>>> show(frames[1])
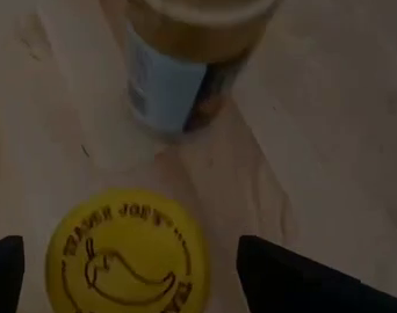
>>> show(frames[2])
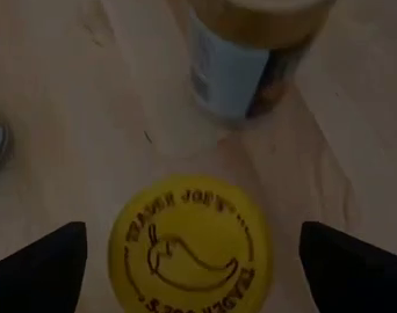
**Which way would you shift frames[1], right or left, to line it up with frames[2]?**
right

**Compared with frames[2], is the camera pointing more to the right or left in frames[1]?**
right

